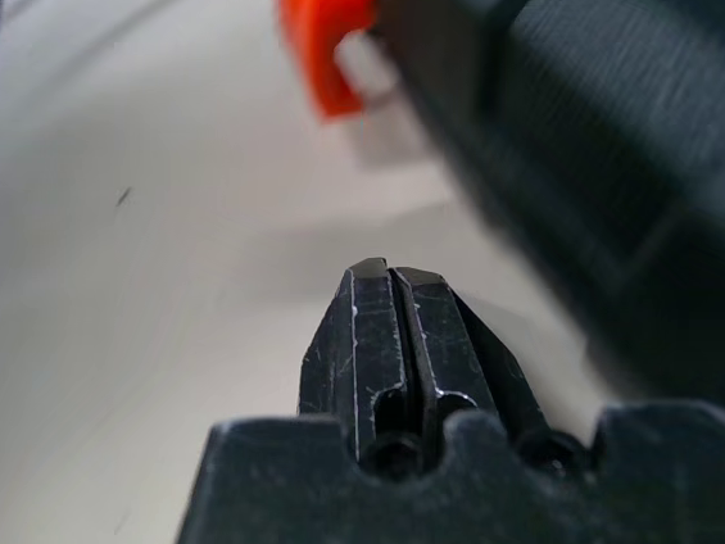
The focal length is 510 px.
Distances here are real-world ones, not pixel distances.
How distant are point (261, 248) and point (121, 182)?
2.20 inches

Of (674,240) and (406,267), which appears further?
(406,267)

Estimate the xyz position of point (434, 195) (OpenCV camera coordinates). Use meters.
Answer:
(0.016, -0.017, 0.113)

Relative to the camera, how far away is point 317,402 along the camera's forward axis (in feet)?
0.224

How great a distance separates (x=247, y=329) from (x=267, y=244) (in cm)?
2.2

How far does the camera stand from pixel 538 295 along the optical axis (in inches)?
3.67

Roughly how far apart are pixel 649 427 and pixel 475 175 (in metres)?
0.059

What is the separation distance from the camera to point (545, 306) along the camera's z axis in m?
0.092

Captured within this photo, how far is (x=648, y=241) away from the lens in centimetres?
7.3

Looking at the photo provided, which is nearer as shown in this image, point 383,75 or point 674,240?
point 674,240

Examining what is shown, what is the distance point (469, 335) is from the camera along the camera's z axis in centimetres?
7.7

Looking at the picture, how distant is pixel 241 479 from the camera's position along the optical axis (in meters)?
0.051

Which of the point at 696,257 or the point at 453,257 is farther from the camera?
the point at 453,257

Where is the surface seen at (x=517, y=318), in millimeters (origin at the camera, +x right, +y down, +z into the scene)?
(28, 8, 91)

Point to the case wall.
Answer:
(616, 114)

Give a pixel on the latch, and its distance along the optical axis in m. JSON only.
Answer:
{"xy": [324, 25], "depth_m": 0.098}

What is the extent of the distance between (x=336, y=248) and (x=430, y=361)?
0.166 ft

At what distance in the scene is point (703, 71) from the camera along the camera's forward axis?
64 mm

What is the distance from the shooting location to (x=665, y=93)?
0.066m
